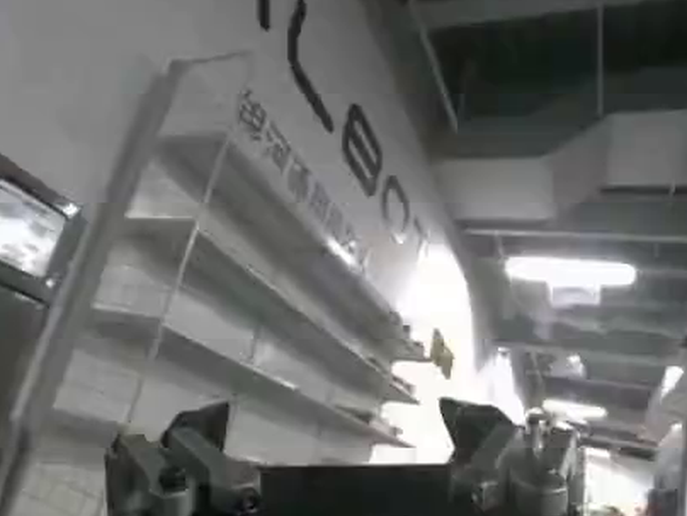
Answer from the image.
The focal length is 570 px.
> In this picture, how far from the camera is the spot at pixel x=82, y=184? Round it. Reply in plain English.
In camera coordinates, the spot at pixel x=82, y=184 has a depth of 2.0 m.
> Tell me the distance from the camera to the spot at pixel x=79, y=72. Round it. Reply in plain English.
The spot at pixel x=79, y=72 sits 2.0 m from the camera.
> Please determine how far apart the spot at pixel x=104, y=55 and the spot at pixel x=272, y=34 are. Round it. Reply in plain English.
Going straight from the spot at pixel x=104, y=55 to the spot at pixel x=272, y=34 covers 1.3 m.
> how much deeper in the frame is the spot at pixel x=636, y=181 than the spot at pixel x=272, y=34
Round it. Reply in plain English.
Along the optical axis, the spot at pixel x=636, y=181 is offset behind the spot at pixel x=272, y=34 by 2.9 m.
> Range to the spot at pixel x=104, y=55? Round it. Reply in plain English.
The scene depth at the spot at pixel x=104, y=55 is 2.1 m.
